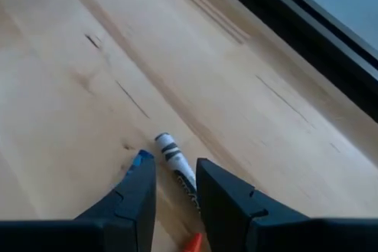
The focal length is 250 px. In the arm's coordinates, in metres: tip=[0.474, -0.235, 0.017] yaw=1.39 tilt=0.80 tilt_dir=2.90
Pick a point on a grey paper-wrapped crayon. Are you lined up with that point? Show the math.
Grey paper-wrapped crayon: pixel (176, 168)
Spot straight below the gripper: (175, 176)
Offset right in the image ≈ 0.000 m
Offset up in the image ≈ 0.004 m
Image right, in the arm's axes = (cos(yaw), sin(yaw)) = (cos(1.39), sin(1.39)) = (0.180, 0.984)
Image up, in the arm's axes = (-sin(yaw), cos(yaw)) = (-0.984, 0.180)
Move = offset right * image right + offset up * image up = 0.000 * (0.180, 0.984) + 0.004 * (-0.984, 0.180) = (-0.004, 0.001) m
New position = tip + move = (0.474, -0.235) + (-0.004, 0.001) = (0.470, -0.234) m
Length of the move = sqrt((-0.004)^2 + 0.001^2) = 0.004 m
Lined up (within 0.02 m)? 0.004 < 0.02, so yes
